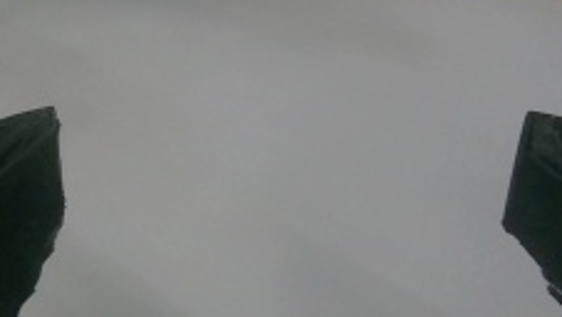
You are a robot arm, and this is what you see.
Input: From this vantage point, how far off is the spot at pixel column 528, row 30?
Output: 35.3cm.
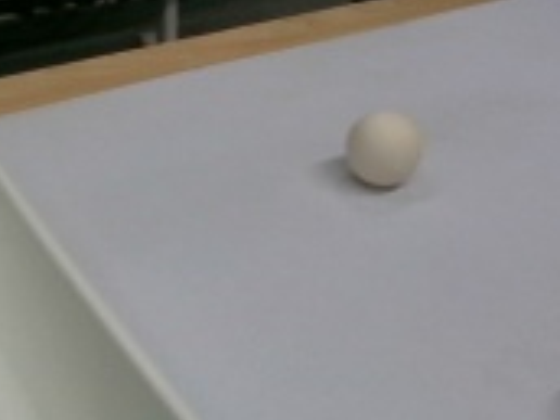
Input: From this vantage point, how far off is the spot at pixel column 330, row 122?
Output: 45.3cm.
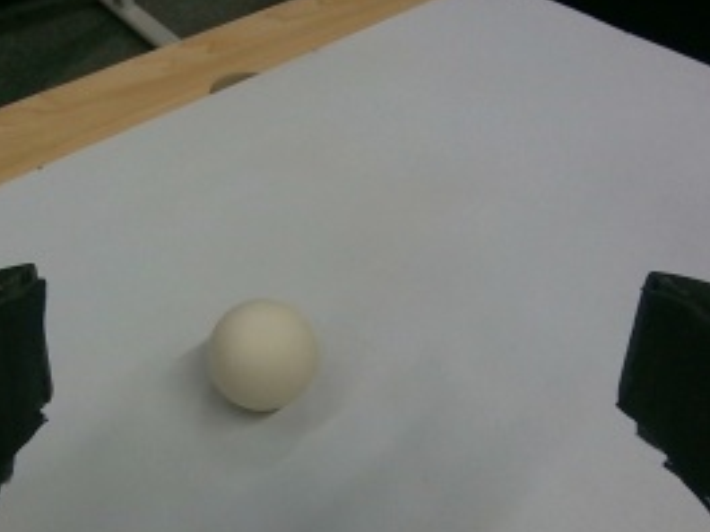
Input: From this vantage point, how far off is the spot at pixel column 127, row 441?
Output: 19.9cm.
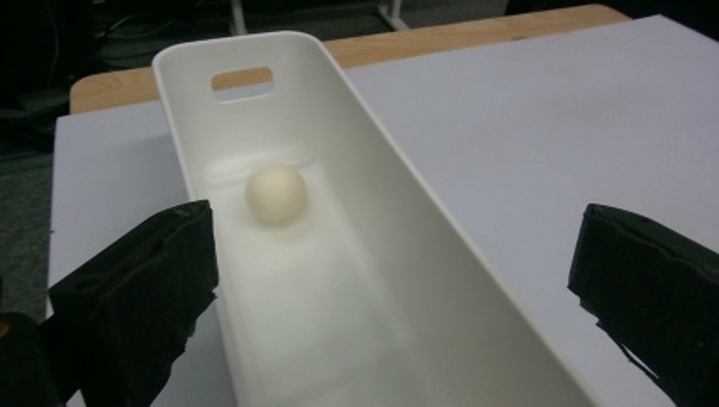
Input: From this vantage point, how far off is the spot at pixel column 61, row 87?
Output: 129.2cm.
